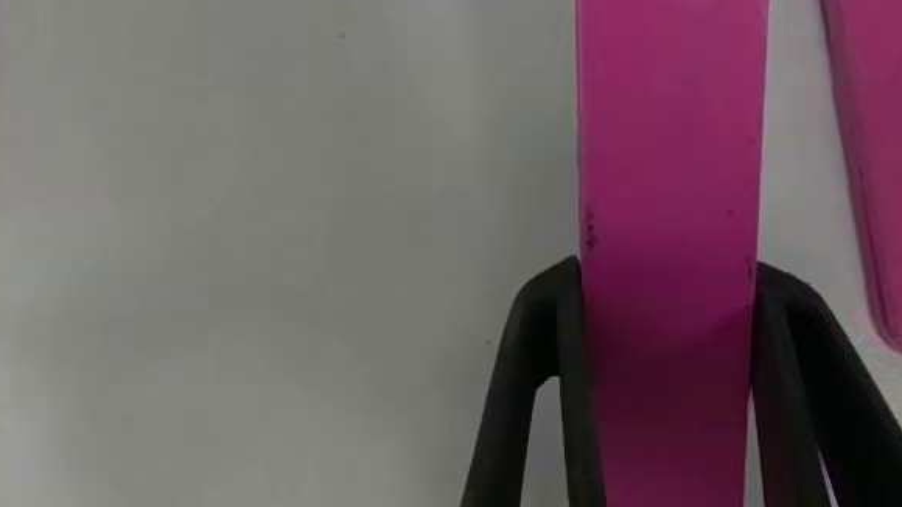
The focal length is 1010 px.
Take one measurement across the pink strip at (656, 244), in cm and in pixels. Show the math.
True size ~ 1.9 cm
Edge pixels: (583, 244), (756, 244)
Size in the image = 756 - 583 = 173 px
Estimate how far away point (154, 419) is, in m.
0.138
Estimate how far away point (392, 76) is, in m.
0.145
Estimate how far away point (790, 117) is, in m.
0.157
